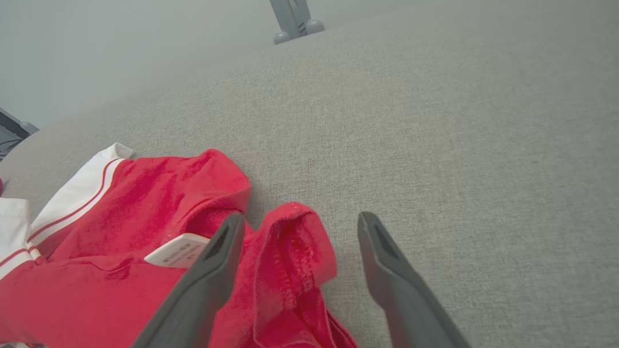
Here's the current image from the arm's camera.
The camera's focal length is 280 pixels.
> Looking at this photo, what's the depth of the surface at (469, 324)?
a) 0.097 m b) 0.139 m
b)
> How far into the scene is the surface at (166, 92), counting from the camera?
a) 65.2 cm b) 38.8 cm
b)
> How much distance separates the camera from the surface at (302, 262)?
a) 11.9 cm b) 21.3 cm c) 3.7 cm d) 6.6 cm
a)
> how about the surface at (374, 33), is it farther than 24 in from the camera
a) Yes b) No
b)
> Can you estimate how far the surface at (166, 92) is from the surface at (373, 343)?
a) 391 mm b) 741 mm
a)
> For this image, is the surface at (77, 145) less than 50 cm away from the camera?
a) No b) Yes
b)
